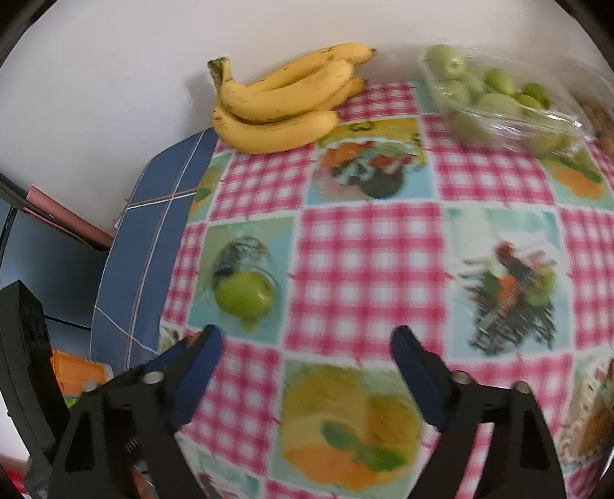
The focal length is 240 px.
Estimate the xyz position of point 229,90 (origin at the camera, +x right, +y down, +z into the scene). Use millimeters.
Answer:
(-94, -196, 240)

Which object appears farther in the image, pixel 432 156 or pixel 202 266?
pixel 202 266

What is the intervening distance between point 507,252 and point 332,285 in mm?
145

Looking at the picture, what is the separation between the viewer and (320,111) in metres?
0.233

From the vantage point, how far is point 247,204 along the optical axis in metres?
0.256

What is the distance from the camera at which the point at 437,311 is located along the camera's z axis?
149 mm

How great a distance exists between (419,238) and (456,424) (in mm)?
148

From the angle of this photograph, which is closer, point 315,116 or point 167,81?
point 315,116

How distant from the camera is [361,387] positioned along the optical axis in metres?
0.149

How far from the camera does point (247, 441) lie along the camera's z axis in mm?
159

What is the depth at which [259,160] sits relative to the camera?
11.27 inches

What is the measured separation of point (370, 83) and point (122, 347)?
52.6cm

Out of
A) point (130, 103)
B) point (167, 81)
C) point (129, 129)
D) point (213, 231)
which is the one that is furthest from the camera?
point (129, 129)

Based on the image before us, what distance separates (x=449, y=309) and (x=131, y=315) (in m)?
0.391

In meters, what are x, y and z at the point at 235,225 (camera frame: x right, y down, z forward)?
(-0.075, -0.026, 0.250)

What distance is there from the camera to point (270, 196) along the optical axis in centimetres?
24.6

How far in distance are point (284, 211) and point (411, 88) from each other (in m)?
0.231

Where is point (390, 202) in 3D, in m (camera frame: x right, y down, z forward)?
(0.070, -0.039, 0.192)

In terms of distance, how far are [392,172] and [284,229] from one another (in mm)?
112

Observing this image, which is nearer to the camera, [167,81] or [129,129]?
[167,81]

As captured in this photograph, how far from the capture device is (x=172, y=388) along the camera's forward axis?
0.063 metres

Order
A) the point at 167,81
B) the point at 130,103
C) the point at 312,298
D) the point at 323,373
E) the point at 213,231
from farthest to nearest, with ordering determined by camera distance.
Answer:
the point at 130,103, the point at 167,81, the point at 213,231, the point at 312,298, the point at 323,373

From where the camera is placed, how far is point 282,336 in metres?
0.186
